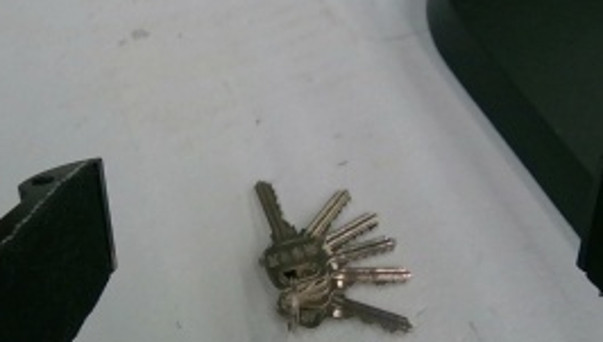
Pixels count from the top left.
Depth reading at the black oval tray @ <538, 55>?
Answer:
about 26.0 cm
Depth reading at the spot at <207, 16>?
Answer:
about 26.1 cm
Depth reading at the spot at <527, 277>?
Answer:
about 20.4 cm
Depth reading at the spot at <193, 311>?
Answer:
about 19.0 cm
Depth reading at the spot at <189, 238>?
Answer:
about 20.4 cm
